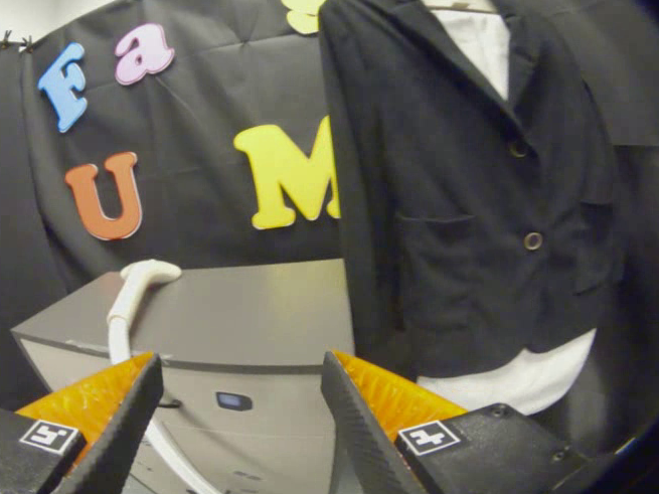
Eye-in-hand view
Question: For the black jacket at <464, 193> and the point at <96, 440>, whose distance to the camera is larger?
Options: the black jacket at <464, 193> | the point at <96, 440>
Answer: the black jacket at <464, 193>

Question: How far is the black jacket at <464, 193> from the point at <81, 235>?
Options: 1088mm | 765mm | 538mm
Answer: 1088mm

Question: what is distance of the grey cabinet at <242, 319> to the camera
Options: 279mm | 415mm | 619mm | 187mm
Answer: 415mm

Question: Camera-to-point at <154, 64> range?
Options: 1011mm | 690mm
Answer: 690mm

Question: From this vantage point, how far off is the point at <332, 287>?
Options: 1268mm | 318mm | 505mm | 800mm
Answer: 505mm

